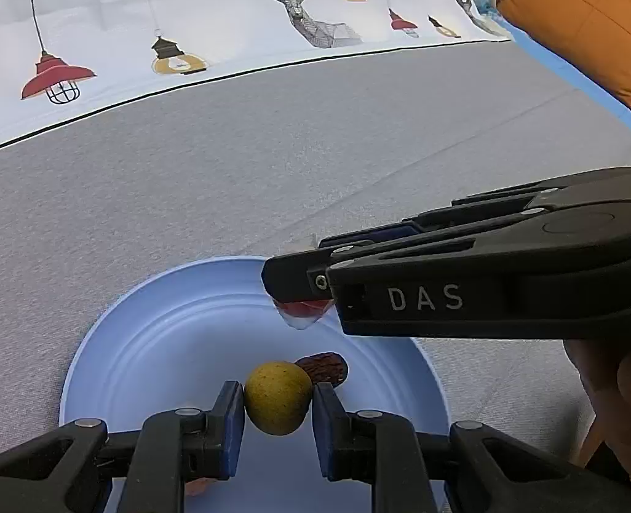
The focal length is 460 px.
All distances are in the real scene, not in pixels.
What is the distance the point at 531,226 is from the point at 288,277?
0.311 ft

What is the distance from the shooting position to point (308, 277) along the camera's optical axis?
0.166 metres

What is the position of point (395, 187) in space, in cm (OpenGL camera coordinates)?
(7.1, 6.1, -40.4)

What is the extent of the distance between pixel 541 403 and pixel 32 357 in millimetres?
328

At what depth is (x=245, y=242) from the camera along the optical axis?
1.031 ft

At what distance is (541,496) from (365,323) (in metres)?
0.066

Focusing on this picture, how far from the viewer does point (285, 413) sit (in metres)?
0.135

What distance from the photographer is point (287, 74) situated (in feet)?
1.674

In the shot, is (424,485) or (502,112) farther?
(502,112)

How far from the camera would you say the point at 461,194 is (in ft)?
1.402

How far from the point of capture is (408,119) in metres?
0.509

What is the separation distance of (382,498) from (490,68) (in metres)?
0.869

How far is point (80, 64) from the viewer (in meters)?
0.395

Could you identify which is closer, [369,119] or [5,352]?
[5,352]

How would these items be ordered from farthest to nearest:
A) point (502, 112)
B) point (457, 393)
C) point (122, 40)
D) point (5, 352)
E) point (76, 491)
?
point (502, 112)
point (122, 40)
point (457, 393)
point (5, 352)
point (76, 491)

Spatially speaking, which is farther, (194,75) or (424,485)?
(194,75)

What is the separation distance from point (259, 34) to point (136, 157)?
30.2 centimetres

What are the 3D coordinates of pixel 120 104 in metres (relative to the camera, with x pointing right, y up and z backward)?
(-0.181, 0.145, -0.387)

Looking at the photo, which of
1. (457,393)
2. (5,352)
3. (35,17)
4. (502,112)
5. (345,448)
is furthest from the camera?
(502,112)

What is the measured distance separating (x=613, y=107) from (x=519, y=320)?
1216mm

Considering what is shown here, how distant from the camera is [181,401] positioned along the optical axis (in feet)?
0.720

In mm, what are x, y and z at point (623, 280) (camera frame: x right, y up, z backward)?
(63, -4, -78)

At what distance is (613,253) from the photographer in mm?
78
